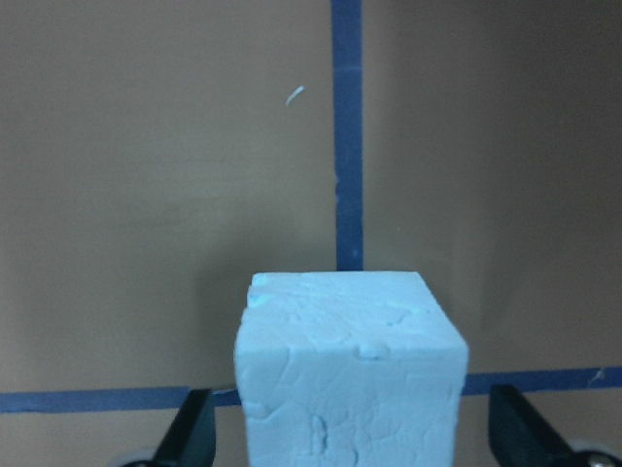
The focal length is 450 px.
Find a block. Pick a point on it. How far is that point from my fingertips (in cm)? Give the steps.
Where the fingertips would meet: at (348, 397), depth ≈ 16.0 cm
Block: at (351, 359), depth ≈ 11.2 cm
Ahead = object depth - fingertip depth = 11.2 - 16.0 = -4.8 cm
Right of the fingertips ≈ -0.3 cm
Down from the fingertips ≈ -2.7 cm
Distance = √(ahead² + right² + down²) = √((-4.8)² + (-0.3)² + (-2.7)²) = 5.5 cm
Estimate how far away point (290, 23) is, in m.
0.147
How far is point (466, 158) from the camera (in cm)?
16.0
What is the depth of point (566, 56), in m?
0.152
